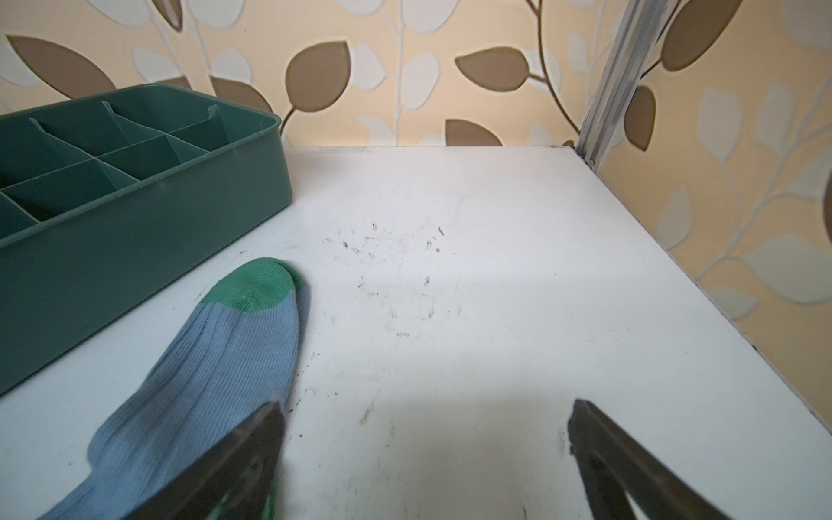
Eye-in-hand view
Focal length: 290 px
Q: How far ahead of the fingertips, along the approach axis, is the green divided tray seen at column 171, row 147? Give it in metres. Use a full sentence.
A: The approach-axis offset between the TCP and the green divided tray seen at column 171, row 147 is 0.258 metres.
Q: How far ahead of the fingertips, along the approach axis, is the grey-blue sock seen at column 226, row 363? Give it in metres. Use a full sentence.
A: The approach-axis offset between the TCP and the grey-blue sock seen at column 226, row 363 is 0.081 metres.
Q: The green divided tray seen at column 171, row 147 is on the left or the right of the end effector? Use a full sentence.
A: To reach the green divided tray seen at column 171, row 147, the hand has to go left.
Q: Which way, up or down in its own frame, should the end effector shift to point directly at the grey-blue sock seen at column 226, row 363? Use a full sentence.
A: To aim directly at the grey-blue sock seen at column 226, row 363, the end effector must shift, in its own frame, down.
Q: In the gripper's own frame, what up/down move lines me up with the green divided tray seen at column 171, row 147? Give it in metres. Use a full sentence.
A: For the arm to point straight at the green divided tray seen at column 171, row 147, its up/down shift in gripper coordinates is 0.044 metres up.
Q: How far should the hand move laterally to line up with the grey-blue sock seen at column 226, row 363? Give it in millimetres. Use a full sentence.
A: The horizontal offset in the image from the tool tip to the grey-blue sock seen at column 226, row 363 is 130 millimetres left.
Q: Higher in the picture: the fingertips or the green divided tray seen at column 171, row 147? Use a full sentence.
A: The green divided tray seen at column 171, row 147 is higher in the picture.
